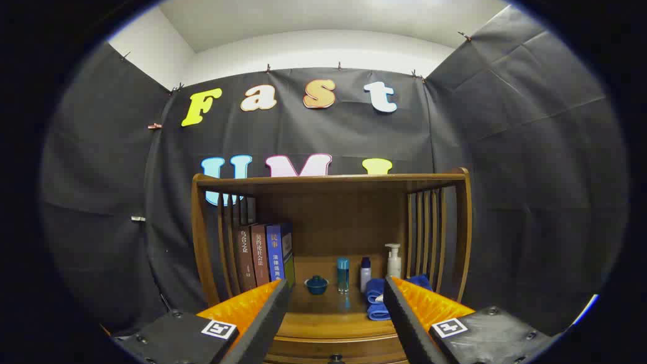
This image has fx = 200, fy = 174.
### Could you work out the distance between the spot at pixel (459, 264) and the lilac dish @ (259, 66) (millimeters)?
Lilac dish not found

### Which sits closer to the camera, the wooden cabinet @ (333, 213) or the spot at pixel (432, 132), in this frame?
The wooden cabinet @ (333, 213)

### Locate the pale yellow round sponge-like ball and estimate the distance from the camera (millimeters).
Can't see any pale yellow round sponge-like ball

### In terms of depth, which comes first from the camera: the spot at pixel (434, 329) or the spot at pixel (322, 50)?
The spot at pixel (434, 329)

